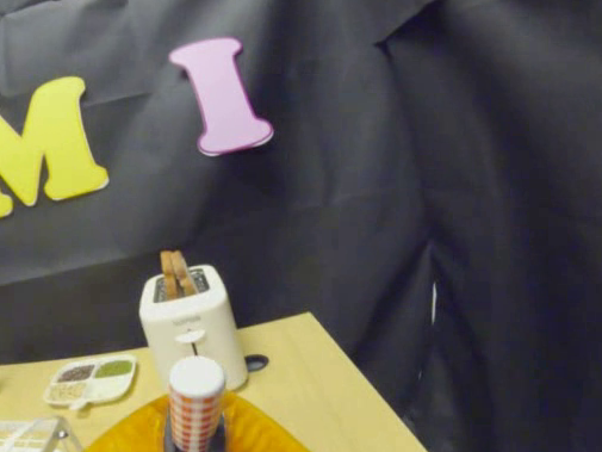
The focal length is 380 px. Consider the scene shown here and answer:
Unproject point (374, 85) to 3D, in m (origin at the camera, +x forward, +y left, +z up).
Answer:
(0.766, -0.175, 0.341)

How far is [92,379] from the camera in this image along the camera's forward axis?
52.2 cm

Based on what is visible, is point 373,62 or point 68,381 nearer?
point 68,381

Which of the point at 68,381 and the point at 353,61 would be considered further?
the point at 353,61

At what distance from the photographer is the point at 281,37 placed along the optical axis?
0.734 metres

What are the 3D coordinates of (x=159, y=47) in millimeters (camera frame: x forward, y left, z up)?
(689, 270, 441)

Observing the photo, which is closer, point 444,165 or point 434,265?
point 444,165

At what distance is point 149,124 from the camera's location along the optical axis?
0.705 m

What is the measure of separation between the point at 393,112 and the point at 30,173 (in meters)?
0.785

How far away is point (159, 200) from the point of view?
0.719 m

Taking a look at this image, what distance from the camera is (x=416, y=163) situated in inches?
31.96

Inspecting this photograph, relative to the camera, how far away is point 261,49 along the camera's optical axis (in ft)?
2.376

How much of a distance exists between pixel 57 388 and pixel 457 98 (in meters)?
0.910

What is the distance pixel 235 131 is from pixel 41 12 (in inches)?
22.70

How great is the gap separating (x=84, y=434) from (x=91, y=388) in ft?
0.430

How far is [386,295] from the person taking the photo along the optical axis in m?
0.839

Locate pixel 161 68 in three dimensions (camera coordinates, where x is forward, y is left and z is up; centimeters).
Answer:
(69.8, 26.6, 38.2)

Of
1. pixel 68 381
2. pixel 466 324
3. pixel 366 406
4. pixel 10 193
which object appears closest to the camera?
pixel 366 406

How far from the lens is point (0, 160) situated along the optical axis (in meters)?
0.618

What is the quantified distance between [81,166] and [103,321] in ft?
1.254

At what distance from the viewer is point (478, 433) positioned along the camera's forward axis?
713mm

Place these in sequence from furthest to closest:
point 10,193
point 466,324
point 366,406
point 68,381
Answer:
point 466,324 > point 10,193 > point 68,381 > point 366,406

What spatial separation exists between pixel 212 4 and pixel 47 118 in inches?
18.33
